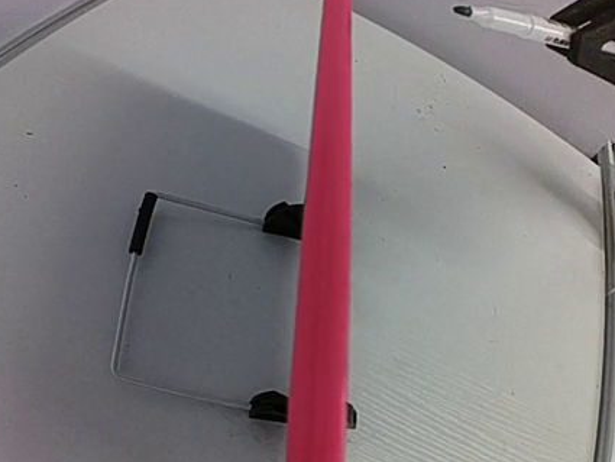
[request] How far does the spot at (99, 131) lie from the point of view of this shot?
[reply] about 42.1 cm
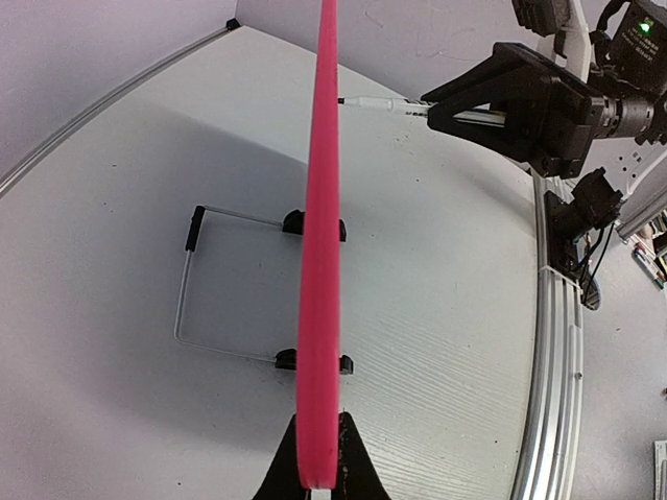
[request] How far does the spot at (420, 237) lie from the point of view of this shot?
[reply] about 46.6 cm
